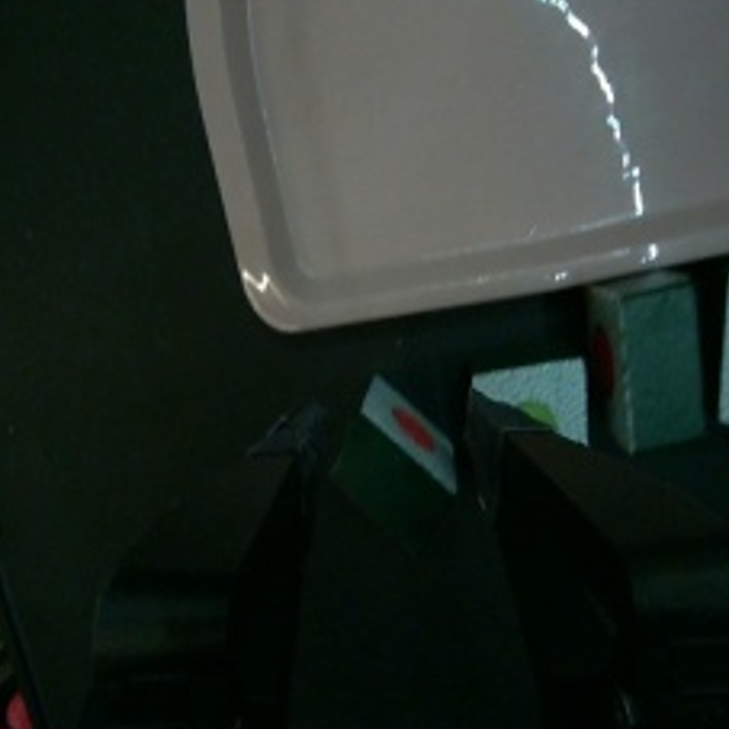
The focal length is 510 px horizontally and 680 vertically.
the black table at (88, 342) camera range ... 8.4in
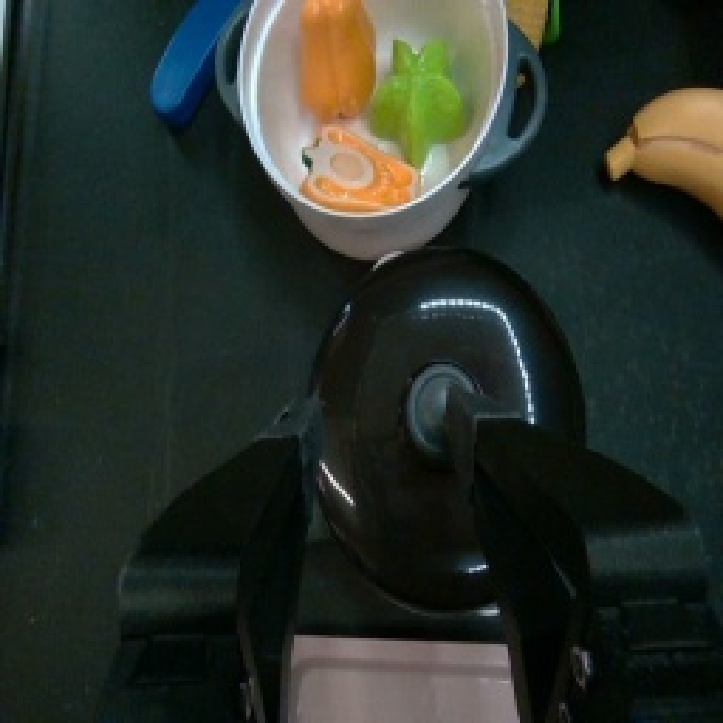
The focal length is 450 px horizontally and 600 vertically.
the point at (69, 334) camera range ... 10.8in
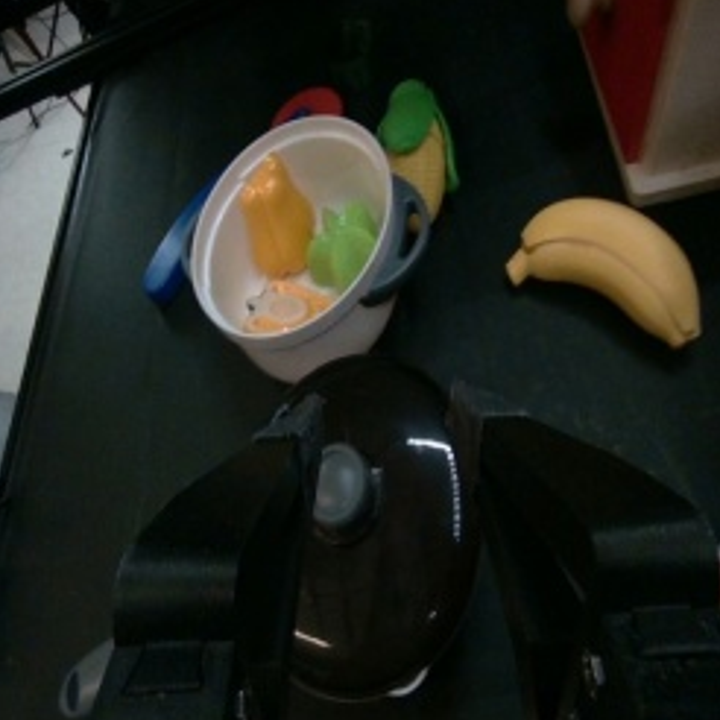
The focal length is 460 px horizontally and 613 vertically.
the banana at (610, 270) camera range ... 9.6in
